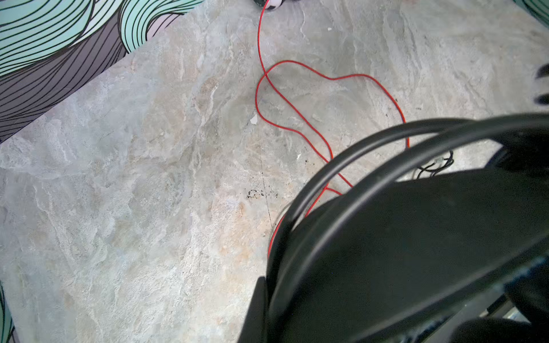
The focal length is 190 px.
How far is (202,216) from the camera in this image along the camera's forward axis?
0.355m

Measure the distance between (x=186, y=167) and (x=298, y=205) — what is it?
34.2cm

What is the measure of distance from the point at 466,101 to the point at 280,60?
36.1cm

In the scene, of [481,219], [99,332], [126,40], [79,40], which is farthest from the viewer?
[126,40]

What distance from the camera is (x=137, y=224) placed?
1.188 feet

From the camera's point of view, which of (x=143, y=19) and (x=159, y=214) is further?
(x=143, y=19)

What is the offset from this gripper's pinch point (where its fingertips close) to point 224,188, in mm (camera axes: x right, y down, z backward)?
(-86, -29, -268)

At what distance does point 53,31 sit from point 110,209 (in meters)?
0.334

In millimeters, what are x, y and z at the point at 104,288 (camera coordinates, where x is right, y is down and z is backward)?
(-296, 187, -344)

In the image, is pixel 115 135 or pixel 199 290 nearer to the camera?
pixel 199 290

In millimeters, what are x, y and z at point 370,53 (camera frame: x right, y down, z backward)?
(203, -233, -392)

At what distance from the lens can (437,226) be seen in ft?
0.202

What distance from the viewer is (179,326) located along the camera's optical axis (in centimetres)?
32.2

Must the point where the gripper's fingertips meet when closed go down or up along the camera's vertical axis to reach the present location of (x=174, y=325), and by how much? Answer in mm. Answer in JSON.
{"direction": "down", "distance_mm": 183}

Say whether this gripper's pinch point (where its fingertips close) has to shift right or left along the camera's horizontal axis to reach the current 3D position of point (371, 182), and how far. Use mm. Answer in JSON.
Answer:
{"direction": "right", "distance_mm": 31}

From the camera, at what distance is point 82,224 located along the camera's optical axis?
0.371 meters

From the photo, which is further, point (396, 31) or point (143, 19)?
point (143, 19)

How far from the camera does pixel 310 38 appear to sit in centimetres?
41.1

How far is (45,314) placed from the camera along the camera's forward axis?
1.125ft

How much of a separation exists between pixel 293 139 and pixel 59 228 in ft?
1.574

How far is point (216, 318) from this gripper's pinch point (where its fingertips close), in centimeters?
29.6

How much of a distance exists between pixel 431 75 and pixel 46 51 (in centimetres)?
75.4

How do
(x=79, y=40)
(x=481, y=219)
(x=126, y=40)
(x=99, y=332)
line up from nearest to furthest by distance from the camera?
1. (x=481, y=219)
2. (x=99, y=332)
3. (x=79, y=40)
4. (x=126, y=40)

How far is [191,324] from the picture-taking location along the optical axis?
0.321m

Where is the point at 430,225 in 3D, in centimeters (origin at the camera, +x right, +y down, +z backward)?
(5.2, 1.5, -6.3)

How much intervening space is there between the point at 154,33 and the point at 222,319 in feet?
1.955

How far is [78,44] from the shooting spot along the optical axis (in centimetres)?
40.0
